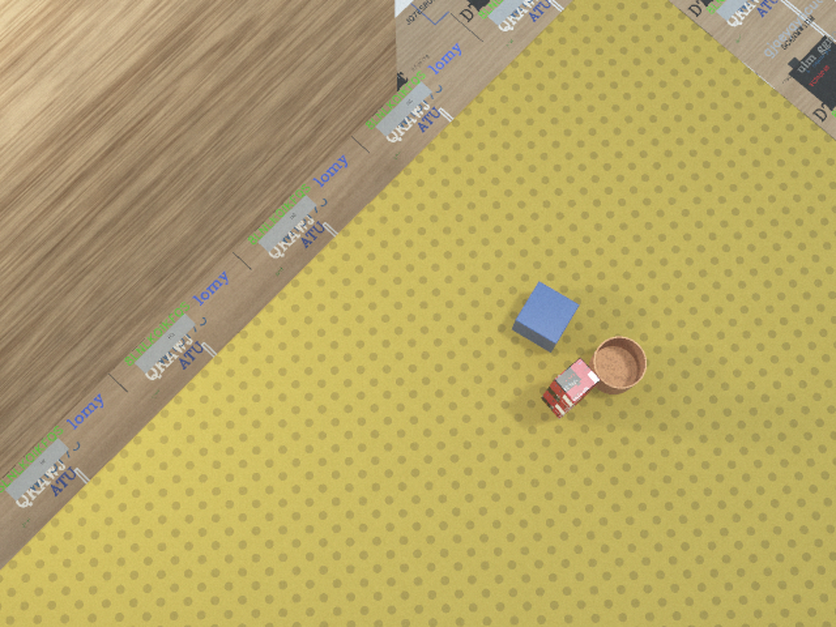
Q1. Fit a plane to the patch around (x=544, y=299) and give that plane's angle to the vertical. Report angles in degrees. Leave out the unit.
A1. 90

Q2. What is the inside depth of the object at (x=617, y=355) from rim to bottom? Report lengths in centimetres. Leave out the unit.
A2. 3

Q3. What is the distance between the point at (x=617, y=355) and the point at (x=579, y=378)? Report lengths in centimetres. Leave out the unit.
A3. 11

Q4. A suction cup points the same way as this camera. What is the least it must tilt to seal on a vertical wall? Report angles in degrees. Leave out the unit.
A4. 77

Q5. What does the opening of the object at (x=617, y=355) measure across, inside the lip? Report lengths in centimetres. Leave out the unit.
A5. 4

